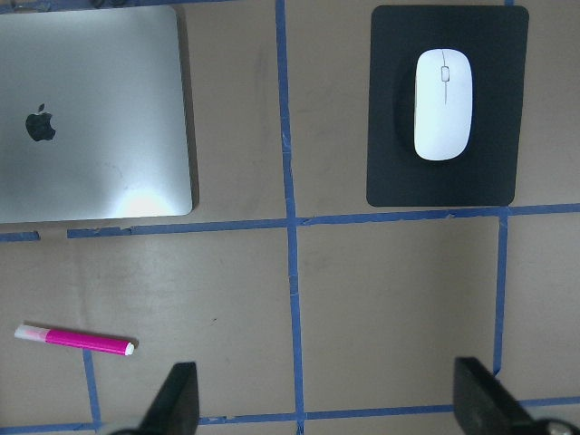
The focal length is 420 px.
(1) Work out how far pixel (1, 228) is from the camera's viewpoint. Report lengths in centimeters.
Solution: 46.3 cm
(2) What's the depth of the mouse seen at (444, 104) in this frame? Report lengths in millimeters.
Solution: 428 mm
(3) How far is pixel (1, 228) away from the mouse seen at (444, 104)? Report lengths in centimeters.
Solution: 49.4 cm
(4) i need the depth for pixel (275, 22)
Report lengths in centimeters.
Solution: 43.2 cm
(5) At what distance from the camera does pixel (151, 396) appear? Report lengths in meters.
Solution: 0.501 m
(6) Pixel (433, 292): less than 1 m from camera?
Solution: yes
